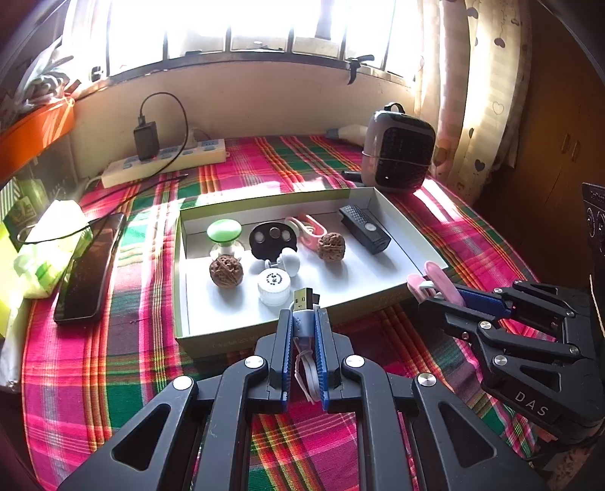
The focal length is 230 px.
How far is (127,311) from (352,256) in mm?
231

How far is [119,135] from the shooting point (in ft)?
1.123

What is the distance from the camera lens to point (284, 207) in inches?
10.30

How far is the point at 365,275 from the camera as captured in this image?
225 millimetres

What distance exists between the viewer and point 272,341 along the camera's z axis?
92 mm

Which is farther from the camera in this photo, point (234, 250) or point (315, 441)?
point (234, 250)

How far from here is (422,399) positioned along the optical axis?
5.6 centimetres

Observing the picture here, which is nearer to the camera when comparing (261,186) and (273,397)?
(273,397)

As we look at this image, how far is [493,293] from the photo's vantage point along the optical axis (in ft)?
0.378

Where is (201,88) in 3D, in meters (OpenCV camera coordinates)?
(-0.215, -0.360, 0.367)

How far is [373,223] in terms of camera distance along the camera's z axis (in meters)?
0.250

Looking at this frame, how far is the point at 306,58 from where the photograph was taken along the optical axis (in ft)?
1.289

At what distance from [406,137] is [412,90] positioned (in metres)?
0.454

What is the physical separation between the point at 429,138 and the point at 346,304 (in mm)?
298

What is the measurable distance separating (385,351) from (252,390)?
0.137 metres

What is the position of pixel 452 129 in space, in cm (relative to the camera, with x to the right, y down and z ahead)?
(34.0, -29.0, 39.0)

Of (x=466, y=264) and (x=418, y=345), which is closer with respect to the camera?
(x=418, y=345)
